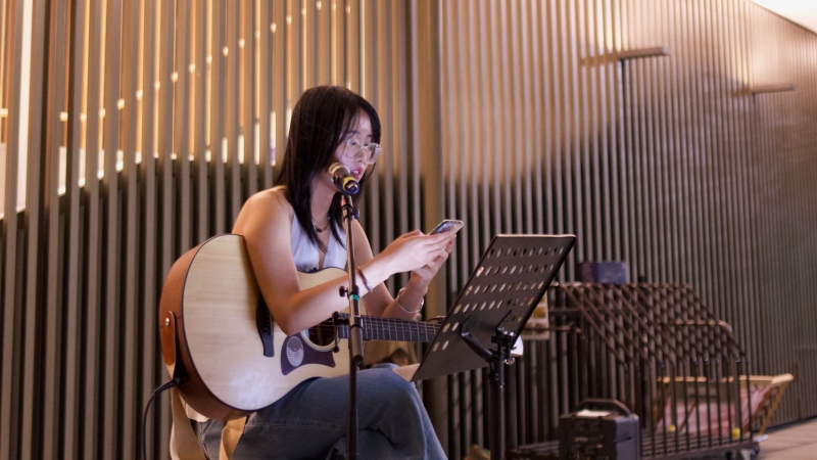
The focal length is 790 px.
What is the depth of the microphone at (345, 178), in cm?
212.5
